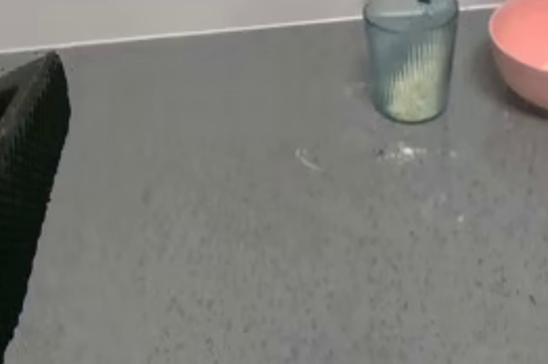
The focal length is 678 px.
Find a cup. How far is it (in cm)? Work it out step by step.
Location: (410, 53)
Opposite edges: (369, 53), (452, 53)
Span in pixels = 452 − 369 = 83 px
True span ≈ 7.4 cm
Depth = focal length × true span / span in pixels = 678 × 7.4 / 83 = 60.4 cm
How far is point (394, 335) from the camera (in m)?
0.473
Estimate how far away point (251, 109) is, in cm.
70.1
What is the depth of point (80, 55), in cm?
84.0
